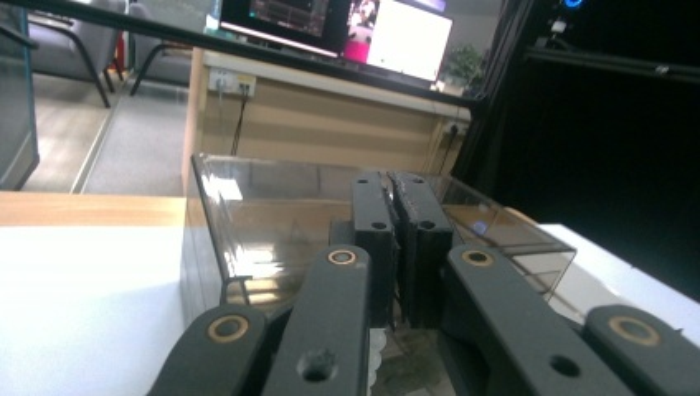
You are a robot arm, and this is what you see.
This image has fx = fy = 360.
In this image, the depth of pixel (162,282) is roughly 0.26 m.
In this image, the depth of pixel (27,61) is roughly 1.39 m.
In this image, the depth of pixel (233,84) is roughly 1.35 m.
